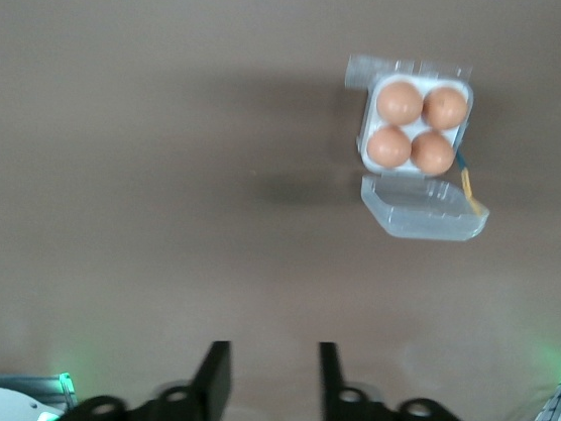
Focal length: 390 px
### The point at <404, 312> or the point at <528, 183>: which one is nearer the camera?
The point at <528, 183>.

### Along the viewing direction, how far away is the box @ <364, 147>?
About 0.399 meters.

### Is it the point at <90, 242> or the point at <275, 340> that's closer to the camera?
The point at <90, 242>.

### Depth reading at the point at <100, 92>?
About 0.387 meters.

### If I drew a straight line from the box @ <364, 147> to the point at <404, 312>, how long would it be?
About 0.284 meters.

### Judging from the image, how far is the point at <76, 411> from the point at <90, 242>?
About 0.397 meters.

